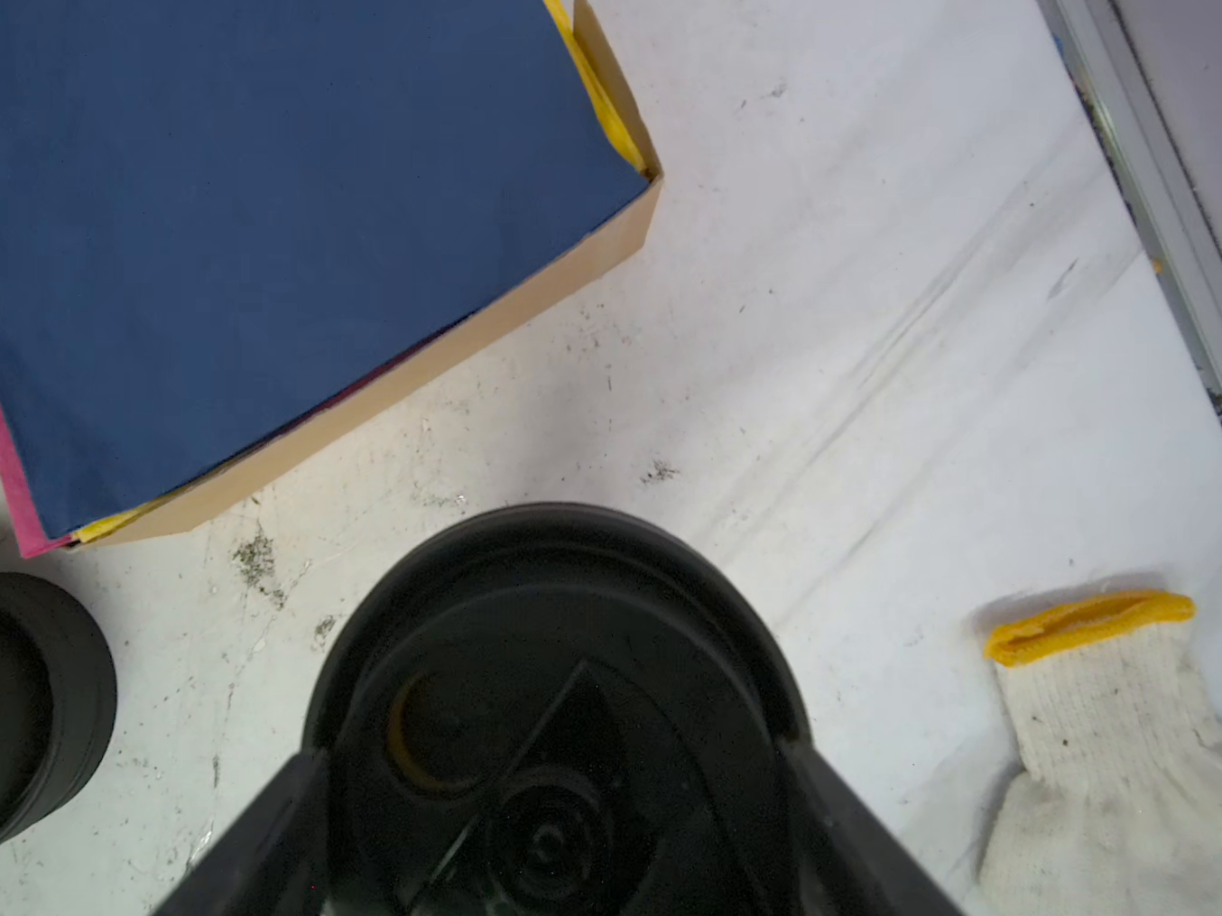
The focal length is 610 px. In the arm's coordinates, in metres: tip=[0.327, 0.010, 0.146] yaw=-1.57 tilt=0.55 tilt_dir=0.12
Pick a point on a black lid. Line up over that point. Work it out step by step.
Black lid: pixel (553, 754)
Spot straight below the gripper: (550, 783)
Gap right in the image ≈ 0.001 m
Gap up in the image ≈ 0.007 m
Image right, in the arm's axes = (cos(yaw), sin(yaw)) = (cos(-1.57), sin(-1.57)) = (0.001, -1.000)
Image up, in the arm's axes = (-sin(yaw), cos(yaw)) = (1.000, 0.001)
Move = gap right × image right + gap up × image up = 0.001 × (0.001, -1.000) + 0.007 × (1.000, 0.001) = (0.007, -0.001) m
Goal = tip + move = (0.327, 0.010) + (0.007, -0.001) = (0.334, 0.009) m
Length of the move = √(0.007² + (-0.001)²) = 0.007 m
Lined up to begin with (within 0.02 m)? 0.007 < 0.02, so yes
